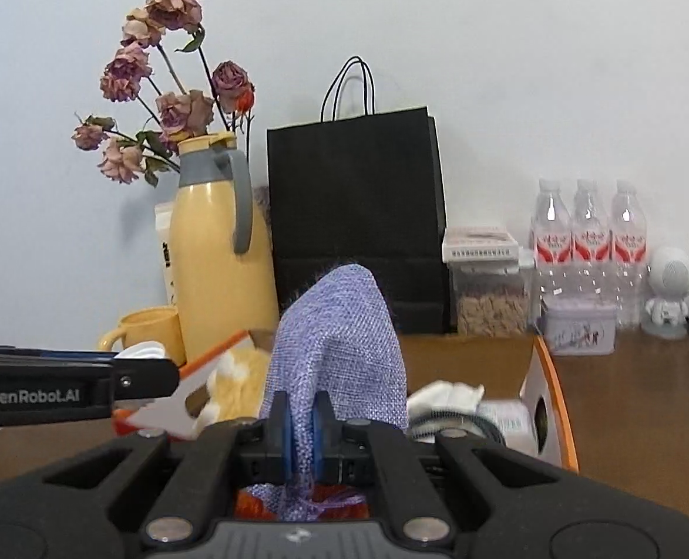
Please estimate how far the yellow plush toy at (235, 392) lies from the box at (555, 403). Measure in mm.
My estimate is 231 mm.
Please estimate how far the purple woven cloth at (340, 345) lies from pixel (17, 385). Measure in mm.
My estimate is 98 mm.
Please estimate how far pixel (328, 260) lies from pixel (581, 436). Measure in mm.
My estimate is 419 mm.
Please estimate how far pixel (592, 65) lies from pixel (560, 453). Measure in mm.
My estimate is 602 mm.
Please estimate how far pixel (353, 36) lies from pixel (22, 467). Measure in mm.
My estimate is 769 mm.
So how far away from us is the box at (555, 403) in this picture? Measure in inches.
About 11.0 in from the camera.
